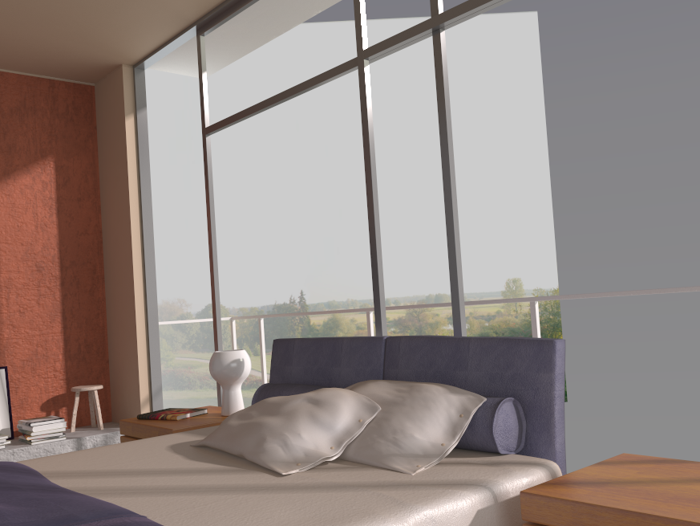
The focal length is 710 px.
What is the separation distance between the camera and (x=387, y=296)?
22.6 m

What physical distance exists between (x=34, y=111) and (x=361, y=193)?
17.3 meters

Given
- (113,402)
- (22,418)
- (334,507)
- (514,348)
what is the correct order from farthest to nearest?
1. (113,402)
2. (22,418)
3. (514,348)
4. (334,507)

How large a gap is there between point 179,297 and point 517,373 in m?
20.9

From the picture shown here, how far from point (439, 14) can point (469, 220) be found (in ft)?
65.0

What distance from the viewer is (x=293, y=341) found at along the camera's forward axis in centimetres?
352

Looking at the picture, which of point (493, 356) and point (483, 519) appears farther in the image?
point (493, 356)

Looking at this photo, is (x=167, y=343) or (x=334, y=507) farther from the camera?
(x=167, y=343)

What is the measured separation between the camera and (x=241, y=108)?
2291 cm

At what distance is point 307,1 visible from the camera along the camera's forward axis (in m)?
4.82

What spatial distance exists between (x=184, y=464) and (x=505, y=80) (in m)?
22.4

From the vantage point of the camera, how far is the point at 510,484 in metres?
2.04

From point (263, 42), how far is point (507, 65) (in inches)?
757

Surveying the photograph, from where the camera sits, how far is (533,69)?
2321cm

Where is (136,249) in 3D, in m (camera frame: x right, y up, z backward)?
(-1.69, 0.11, -5.68)

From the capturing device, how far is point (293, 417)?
253 centimetres

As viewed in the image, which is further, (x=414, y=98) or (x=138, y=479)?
(x=414, y=98)

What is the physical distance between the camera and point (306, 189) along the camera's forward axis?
22.8 m

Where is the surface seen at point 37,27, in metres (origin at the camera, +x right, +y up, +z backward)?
(-2.15, 1.62, -4.97)

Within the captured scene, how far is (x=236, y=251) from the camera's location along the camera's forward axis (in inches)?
890

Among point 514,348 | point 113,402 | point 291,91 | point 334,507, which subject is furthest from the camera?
point 113,402

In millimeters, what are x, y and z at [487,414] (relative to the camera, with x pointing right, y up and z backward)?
(456, -504, -2347)

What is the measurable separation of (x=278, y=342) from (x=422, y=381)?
1.04m
